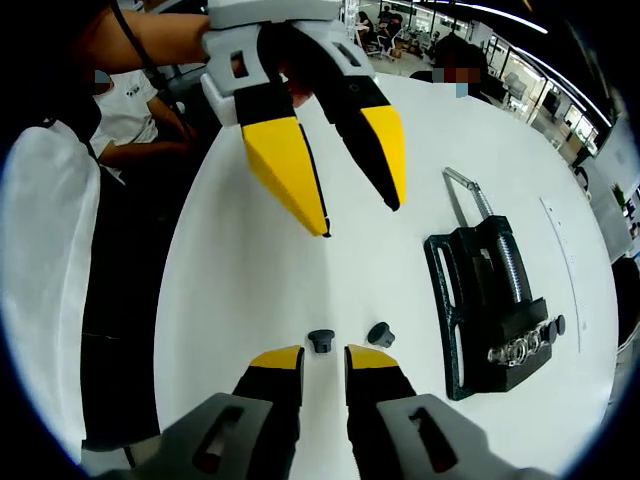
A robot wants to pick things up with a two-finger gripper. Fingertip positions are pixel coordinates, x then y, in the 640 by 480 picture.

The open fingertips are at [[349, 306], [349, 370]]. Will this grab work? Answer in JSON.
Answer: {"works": false, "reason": "misses"}

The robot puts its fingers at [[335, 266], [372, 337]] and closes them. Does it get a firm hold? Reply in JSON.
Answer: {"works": false, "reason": "misses"}

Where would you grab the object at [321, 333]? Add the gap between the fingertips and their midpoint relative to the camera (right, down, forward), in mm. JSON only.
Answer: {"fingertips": [[297, 349], [349, 330]], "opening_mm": 41, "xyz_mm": [0, 68, 143]}

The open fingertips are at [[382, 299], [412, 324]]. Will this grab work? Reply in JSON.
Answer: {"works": false, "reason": "misses"}

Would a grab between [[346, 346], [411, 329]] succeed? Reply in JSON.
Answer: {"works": true}

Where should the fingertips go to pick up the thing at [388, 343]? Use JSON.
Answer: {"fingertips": [[364, 324], [398, 349]]}

